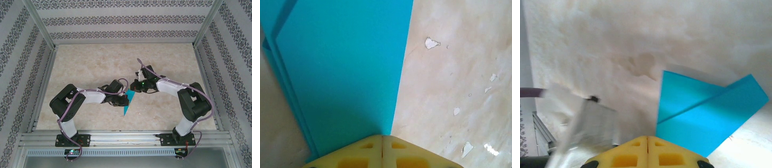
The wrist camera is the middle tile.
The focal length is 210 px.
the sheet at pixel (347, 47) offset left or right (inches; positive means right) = -0.5
